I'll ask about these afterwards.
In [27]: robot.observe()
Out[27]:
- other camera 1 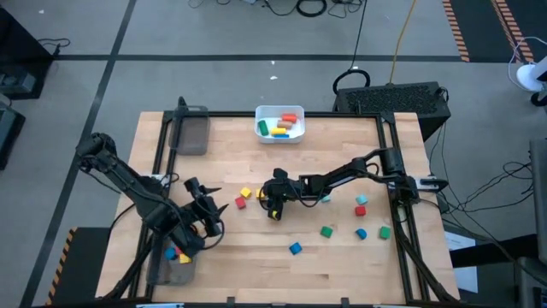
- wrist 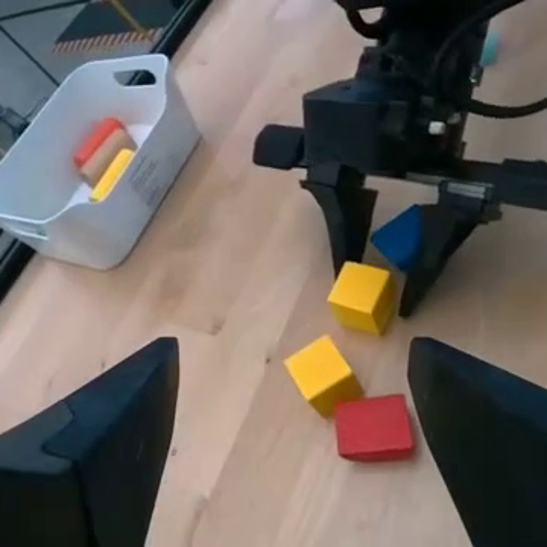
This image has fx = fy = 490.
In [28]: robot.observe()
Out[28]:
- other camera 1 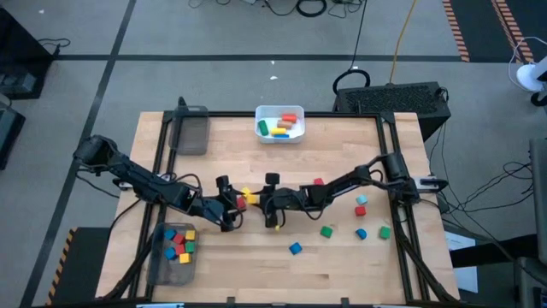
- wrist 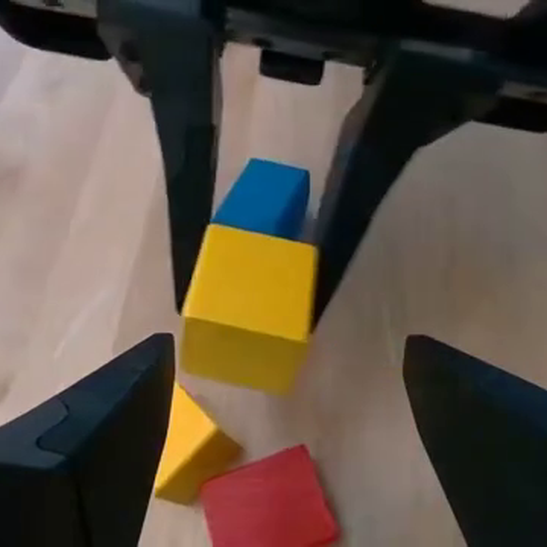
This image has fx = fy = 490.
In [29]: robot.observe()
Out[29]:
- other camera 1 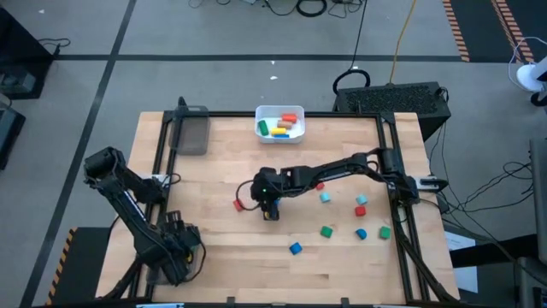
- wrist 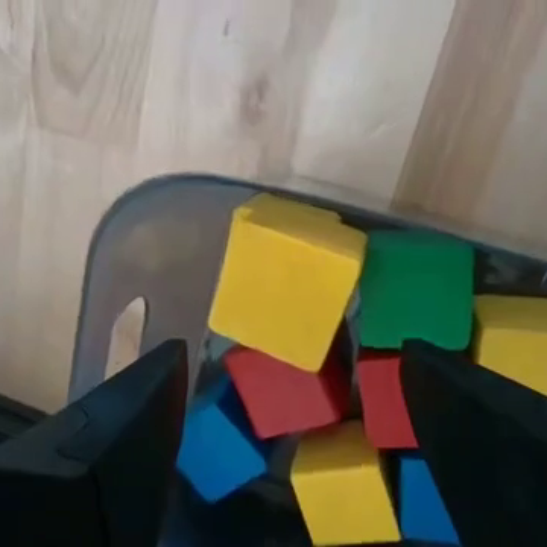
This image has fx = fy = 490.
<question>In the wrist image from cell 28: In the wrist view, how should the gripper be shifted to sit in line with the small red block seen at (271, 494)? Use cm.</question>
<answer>0.2 cm left, 6.1 cm down</answer>
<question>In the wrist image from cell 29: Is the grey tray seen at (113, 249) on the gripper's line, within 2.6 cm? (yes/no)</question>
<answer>No</answer>
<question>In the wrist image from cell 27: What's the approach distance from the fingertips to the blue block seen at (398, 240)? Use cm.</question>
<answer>20.2 cm</answer>
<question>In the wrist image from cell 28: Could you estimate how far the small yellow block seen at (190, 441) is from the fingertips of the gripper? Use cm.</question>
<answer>6.6 cm</answer>
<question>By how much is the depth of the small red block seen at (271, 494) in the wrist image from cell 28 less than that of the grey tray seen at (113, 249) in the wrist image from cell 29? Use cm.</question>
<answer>4.4 cm</answer>
